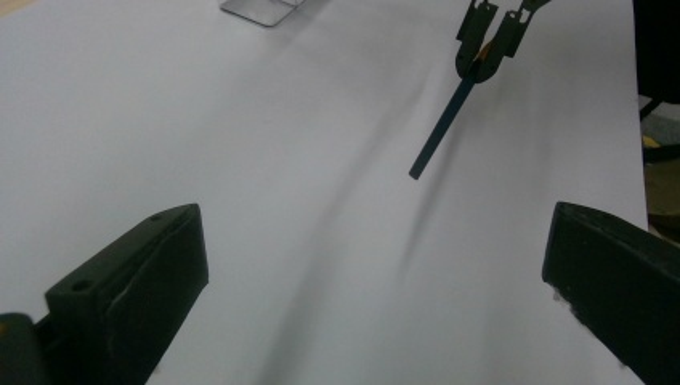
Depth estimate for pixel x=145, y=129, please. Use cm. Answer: Roughly 22.7 centimeters.
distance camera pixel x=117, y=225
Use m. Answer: Roughly 0.189 meters.
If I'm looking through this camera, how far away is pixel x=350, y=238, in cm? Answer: Roughly 20.0 centimeters.
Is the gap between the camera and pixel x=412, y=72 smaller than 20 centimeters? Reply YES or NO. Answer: NO.
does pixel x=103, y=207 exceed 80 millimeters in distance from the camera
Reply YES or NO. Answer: YES.
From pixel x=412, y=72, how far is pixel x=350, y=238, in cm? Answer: Roughly 16.6 centimeters.
